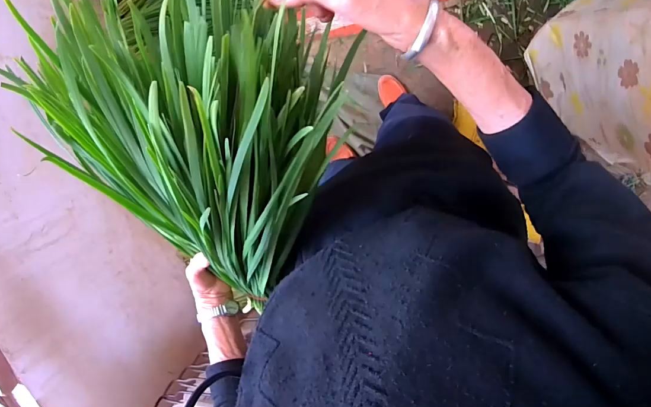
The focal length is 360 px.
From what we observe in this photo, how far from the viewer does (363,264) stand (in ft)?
0.910

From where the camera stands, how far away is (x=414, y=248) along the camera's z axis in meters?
0.253

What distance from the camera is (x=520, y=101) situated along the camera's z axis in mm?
251

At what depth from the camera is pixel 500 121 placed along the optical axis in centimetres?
27.0

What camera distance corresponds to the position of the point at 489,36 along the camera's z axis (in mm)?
1110

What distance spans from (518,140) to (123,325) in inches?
40.91

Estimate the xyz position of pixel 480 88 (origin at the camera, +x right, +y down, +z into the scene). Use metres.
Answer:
(0.121, -0.083, 0.250)

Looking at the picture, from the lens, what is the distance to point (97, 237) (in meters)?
0.874

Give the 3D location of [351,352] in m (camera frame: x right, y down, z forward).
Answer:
(0.018, 0.090, 0.207)

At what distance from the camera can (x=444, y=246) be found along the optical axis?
242 millimetres

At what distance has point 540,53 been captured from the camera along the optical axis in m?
0.762

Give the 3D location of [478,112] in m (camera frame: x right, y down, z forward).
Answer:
(0.130, -0.072, 0.281)

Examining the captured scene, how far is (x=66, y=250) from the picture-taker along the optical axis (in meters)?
0.751
